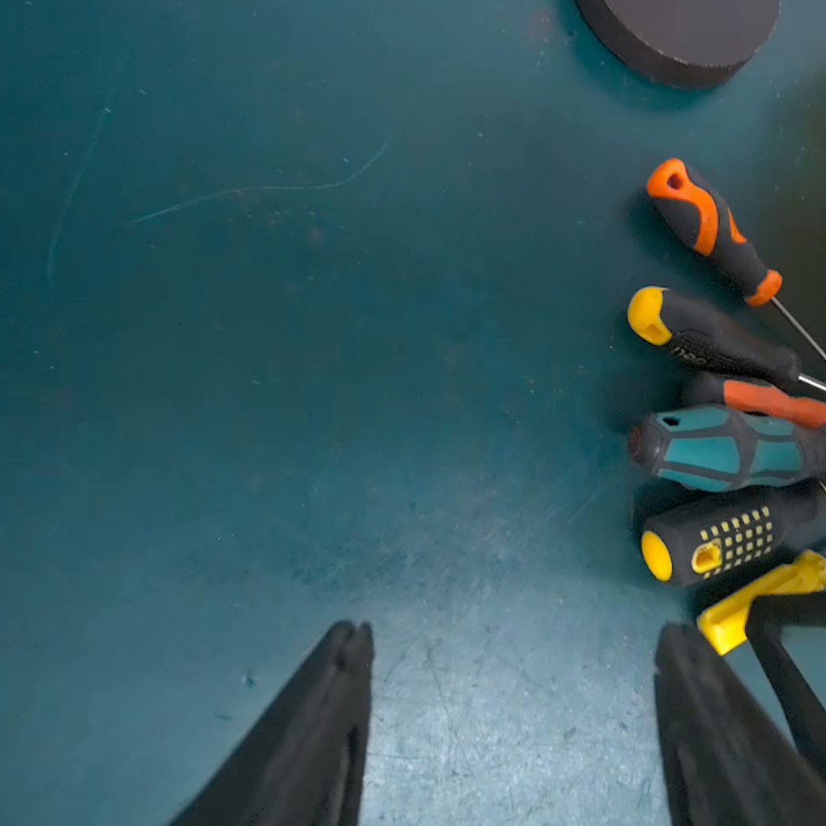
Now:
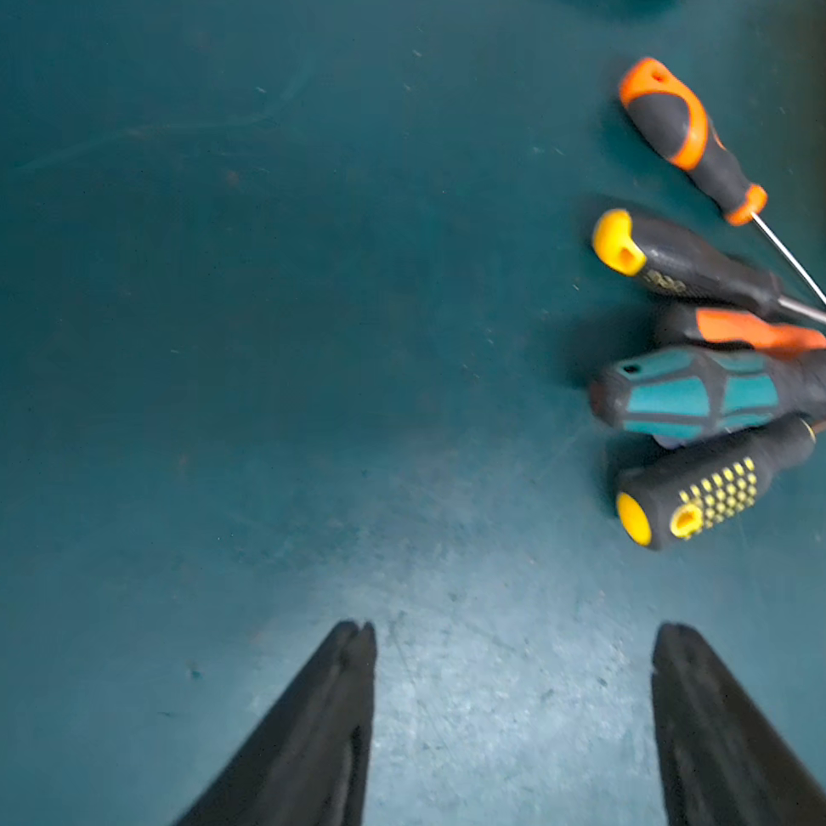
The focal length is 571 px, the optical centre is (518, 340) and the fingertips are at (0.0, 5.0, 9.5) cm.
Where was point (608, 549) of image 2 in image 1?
[632, 595]
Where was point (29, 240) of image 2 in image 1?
[143, 278]
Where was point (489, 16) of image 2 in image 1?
[542, 106]
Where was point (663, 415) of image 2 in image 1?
[695, 468]
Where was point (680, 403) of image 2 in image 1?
[712, 459]
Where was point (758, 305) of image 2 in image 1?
[780, 379]
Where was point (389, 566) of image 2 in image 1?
[430, 594]
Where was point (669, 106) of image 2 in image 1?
[684, 208]
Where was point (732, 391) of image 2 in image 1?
[761, 453]
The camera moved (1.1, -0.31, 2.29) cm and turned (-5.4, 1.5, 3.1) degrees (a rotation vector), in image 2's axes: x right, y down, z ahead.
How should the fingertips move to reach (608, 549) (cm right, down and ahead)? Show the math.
Match in image 1: (632, 595)
Lens distortion: small, but non-square pixels can throw off triangulation
Estimated depth ≈ 22.9 cm
Right of the camera ≈ 3.6 cm
Down from the camera ≈ 7.8 cm
Offset = (right, down, depth) - fingertips = (3.6, 7.8, 22.9) - (0.0, 5.0, 9.5) = (3.6, 2.8, 13.4) cm
Would the fingertips close on that exact spot? no
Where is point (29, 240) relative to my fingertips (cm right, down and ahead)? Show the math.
Match in image 1: (143, 278)
Lens distortion: small
Corrected for the turn = (143, 278) rotated by (5.4, -1.5, -3.1) degrees = (112, 243)
Parallax in x = 112 - 29 = 83 px
Pixels from centre = 112 - 518 = -406 px
Depth = (focal length × move right - pixels from centre × move ahead) / parallax = (571 × 1.1 - (-406) × 2.29) / 83 = (628.1 - (-929.74)) / 83 = 1557.84 / 83 = 18.8 cm
Right of the camera ≈ -16.2 cm
Down from the camera ≈ -3.1 cm
Offset = (right, down, depth) - fingertips = (-16.2, -3.1, 18.8) - (0.0, 5.0, 9.5) = (-16.2, -8.1, 9.3) cm
Would the fingertips close on that exact spot? no
